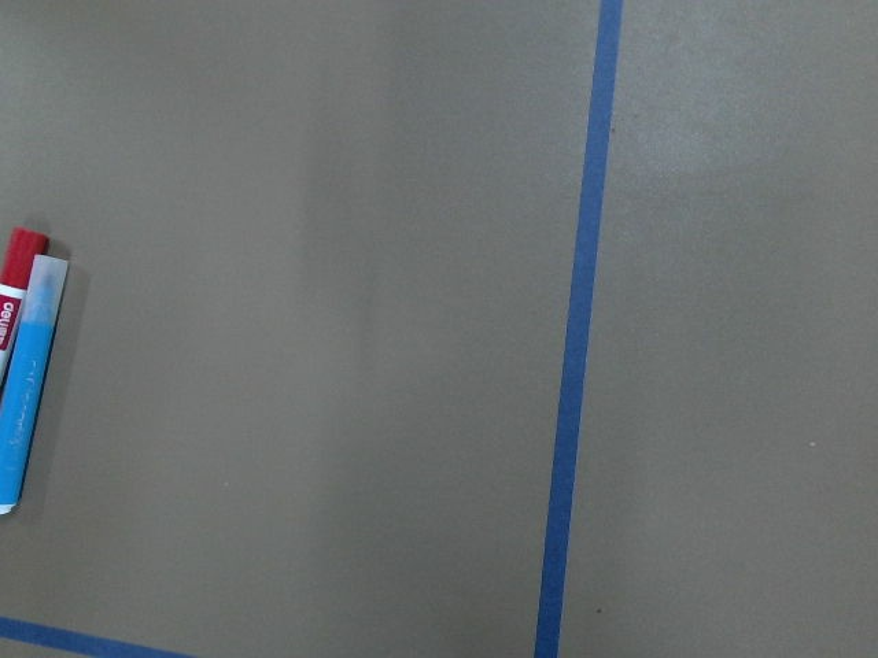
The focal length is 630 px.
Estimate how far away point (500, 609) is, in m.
0.283
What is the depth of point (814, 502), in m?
0.267
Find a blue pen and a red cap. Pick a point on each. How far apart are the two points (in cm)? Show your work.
Blue pen: pixel (22, 391), depth ≈ 32.1 cm
Red cap: pixel (25, 243), depth ≈ 32.8 cm
Gap in the image plane ≈ 7.6 cm
Depth gap = 32.8 − 32.1 = 0.7 cm
Distance = √(gap in the image plane² + depth gap²) = √(7.6² + 0.7²) = 7.6 cm
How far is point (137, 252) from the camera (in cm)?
33.0
